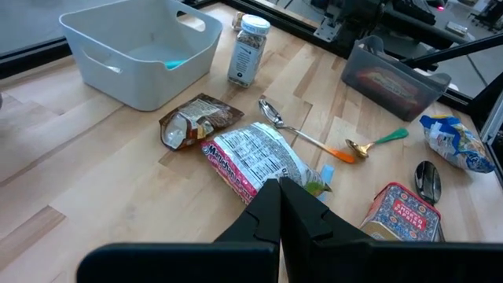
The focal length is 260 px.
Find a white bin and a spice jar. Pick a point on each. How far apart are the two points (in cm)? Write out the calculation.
White bin: pixel (141, 51), depth ≈ 43.8 cm
Spice jar: pixel (249, 48), depth ≈ 39.8 cm
Offset in the image plane ≈ 18.7 cm
Depth offset = 43.8 − 39.8 = 4.0 cm
Distance = √(offset in the image plane² + depth offset²) = √(18.7² + 4.0²) = 19.1 cm
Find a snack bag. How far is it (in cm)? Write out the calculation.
Position in the image: (255, 160)
Opposite edges: (237, 192), (289, 146)
Apparent size = √((289 − 237)² + (192 − 146)²) = 69 px
Actual size ≈ 7.5 cm
Distance = focal length × actual size ÷ apparent size = 260 × 7.5 ÷ 69 = 28.3 cm
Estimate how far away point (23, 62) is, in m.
0.330
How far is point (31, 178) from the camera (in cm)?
24.3
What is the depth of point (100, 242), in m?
0.222
